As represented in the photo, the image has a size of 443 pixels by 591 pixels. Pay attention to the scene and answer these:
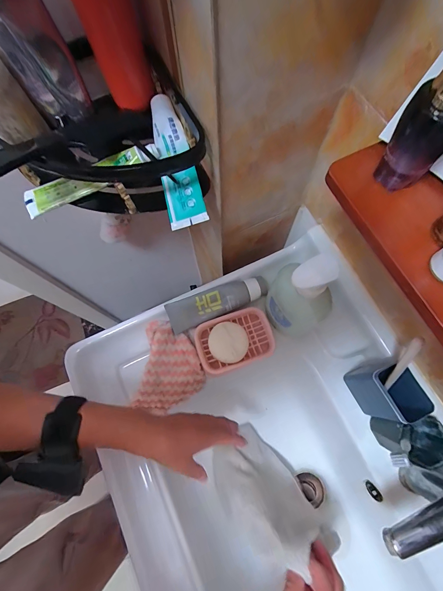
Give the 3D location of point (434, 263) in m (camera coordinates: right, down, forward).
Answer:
(0.159, -0.024, 0.214)

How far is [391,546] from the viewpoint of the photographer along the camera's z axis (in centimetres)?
32.2

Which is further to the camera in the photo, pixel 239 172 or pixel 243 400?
pixel 243 400

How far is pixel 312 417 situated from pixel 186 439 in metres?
0.296

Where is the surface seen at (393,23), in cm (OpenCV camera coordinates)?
(14.7, -23.2, 24.5)

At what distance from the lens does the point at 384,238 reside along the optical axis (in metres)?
0.254

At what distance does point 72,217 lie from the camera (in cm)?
69.2

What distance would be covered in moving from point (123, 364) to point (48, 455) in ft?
0.570

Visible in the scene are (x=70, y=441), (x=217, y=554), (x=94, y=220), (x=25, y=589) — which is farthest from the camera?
(x=94, y=220)

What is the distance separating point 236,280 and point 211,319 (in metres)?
0.077

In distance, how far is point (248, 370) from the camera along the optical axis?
0.547 metres

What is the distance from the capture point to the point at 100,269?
2.926 ft

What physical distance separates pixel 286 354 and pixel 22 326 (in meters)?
1.259

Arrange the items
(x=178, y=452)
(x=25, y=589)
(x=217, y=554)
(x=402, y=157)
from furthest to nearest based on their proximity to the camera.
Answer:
(x=217, y=554)
(x=25, y=589)
(x=178, y=452)
(x=402, y=157)

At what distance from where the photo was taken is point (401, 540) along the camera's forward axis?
1.053 feet

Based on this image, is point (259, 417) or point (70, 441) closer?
point (70, 441)

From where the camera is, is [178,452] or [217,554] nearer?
[178,452]

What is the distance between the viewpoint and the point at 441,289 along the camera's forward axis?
221mm

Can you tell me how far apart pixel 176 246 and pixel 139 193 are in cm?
52.4

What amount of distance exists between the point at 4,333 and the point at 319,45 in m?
1.518

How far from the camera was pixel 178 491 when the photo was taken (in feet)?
1.727

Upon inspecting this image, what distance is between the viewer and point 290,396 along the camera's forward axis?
557mm

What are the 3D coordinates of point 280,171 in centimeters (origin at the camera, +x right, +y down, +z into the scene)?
(8.4, -17.7, 40.7)
